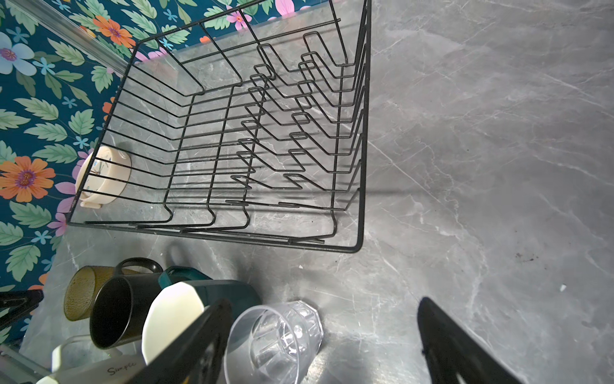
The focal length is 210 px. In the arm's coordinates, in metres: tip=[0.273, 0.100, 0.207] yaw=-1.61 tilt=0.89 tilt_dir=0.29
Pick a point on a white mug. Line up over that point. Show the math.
White mug: pixel (116, 370)
Where the gripper would land: (377, 283)
Offset right in the image ≈ -0.358 m
Offset up in the image ≈ -0.106 m
Image right, in the arm's axes = (cos(yaw), sin(yaw)) = (cos(-1.61), sin(-1.61)) = (-0.039, -0.999)
Image up, in the arm's axes = (-sin(yaw), cos(yaw)) = (0.999, -0.039)
Move = offset right × image right + offset up × image up = -0.358 × (-0.039, -0.999) + (-0.106) × (0.999, -0.039) = (-0.092, 0.362) m
New position = tip + move = (0.273, 0.100) + (-0.092, 0.362) = (0.181, 0.462) m
Distance to move = √((-0.092)² + 0.362²) = 0.374 m
Lined up before moving (within 0.02 m)? 0.374 ≥ 0.02, so no
